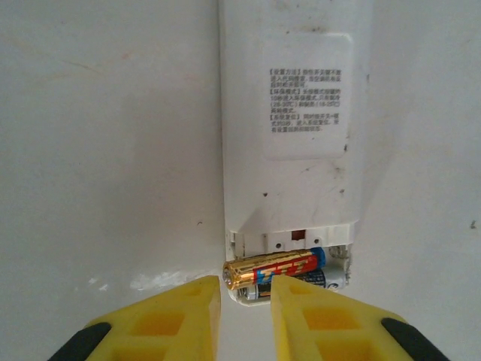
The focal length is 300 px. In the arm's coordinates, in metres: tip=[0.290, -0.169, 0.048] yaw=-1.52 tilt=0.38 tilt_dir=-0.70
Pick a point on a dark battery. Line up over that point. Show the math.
Dark battery: pixel (319, 278)
Where the gripper would land: (236, 271)
Error right in the picture ≈ 0.034 m
Error up in the picture ≈ -0.011 m
Picture right, in the arm's axes = (cos(yaw), sin(yaw)) = (cos(-1.52), sin(-1.52)) = (0.051, -0.999)
Picture up, in the arm's axes = (-sin(yaw), cos(yaw)) = (0.999, 0.051)
Move = error right * picture right + error up * picture up = 0.034 * (0.051, -0.999) + (-0.011) * (0.999, 0.051) = (-0.009, -0.035) m
Goal = tip + move = (0.290, -0.169) + (-0.009, -0.035) = (0.281, -0.204) m
Distance to move = sqrt((-0.009)^2 + (-0.035)^2) = 0.036 m
Lined up to begin with (within 0.02 m)? 0.036 >= 0.02, so no
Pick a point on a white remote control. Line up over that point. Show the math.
White remote control: pixel (293, 135)
Where the gripper would land: (236, 271)
Error right in the picture ≈ 0.021 m
Error up in the picture ≈ 0.047 m
Picture right, in the arm's axes = (cos(yaw), sin(yaw)) = (cos(-1.52), sin(-1.52)) = (0.051, -0.999)
Picture up, in the arm's axes = (-sin(yaw), cos(yaw)) = (0.999, 0.051)
Move = error right * picture right + error up * picture up = 0.021 * (0.051, -0.999) + 0.047 * (0.999, 0.051) = (0.048, -0.019) m
Goal = tip + move = (0.290, -0.169) + (0.048, -0.019) = (0.338, -0.188) m
Distance to move = sqrt(0.048^2 + (-0.019)^2) = 0.052 m
Lined up to begin with (within 0.02 m)? 0.052 >= 0.02, so no
